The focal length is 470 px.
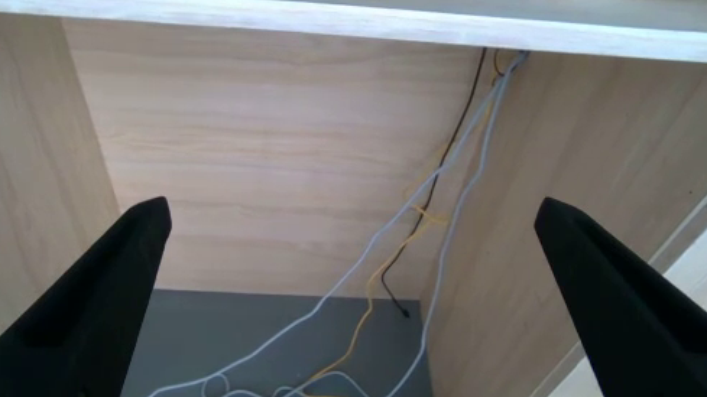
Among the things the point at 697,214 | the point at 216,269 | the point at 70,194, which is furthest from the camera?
the point at 216,269

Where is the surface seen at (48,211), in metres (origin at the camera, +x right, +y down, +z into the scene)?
(-0.532, 0.023, 0.830)

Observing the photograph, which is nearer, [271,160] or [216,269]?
[271,160]

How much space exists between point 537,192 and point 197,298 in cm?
96.3

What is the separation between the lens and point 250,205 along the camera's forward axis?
3.796 ft

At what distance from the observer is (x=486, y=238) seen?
3.198 ft

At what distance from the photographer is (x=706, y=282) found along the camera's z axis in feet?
1.663

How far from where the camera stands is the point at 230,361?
1238mm

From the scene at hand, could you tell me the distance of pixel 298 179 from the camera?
1.109 m

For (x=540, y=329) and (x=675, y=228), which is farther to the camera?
(x=540, y=329)

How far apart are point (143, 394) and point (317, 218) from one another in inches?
24.18

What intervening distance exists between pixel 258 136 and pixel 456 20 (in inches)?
32.26

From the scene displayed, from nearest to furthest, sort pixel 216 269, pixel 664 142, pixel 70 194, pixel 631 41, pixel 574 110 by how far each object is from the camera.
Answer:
pixel 631 41, pixel 664 142, pixel 574 110, pixel 70 194, pixel 216 269

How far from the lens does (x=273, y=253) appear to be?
1.273 metres

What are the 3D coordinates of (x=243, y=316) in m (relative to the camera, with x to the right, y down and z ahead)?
(-0.302, 0.332, 1.327)

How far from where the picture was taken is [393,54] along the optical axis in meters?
0.918

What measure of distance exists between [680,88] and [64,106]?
3.015 ft

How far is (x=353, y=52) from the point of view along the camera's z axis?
0.914 metres

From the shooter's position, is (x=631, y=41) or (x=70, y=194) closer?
(x=631, y=41)

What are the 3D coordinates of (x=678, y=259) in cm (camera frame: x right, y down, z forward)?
(31.4, 6.0, 49.5)

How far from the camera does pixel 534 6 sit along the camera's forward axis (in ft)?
0.923

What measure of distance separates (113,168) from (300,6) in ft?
3.178

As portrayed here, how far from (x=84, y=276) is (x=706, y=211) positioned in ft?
1.739
